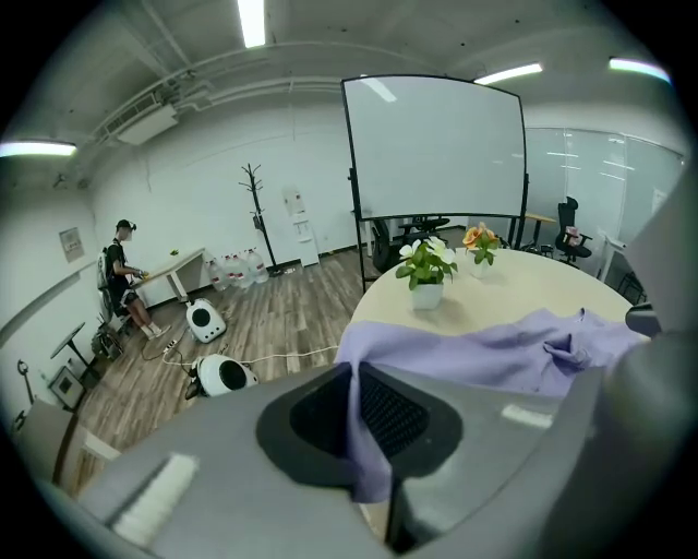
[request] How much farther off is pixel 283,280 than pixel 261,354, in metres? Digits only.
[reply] 1.16
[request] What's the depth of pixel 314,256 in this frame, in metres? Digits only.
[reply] 2.68
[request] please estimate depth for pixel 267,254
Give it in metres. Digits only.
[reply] 2.50
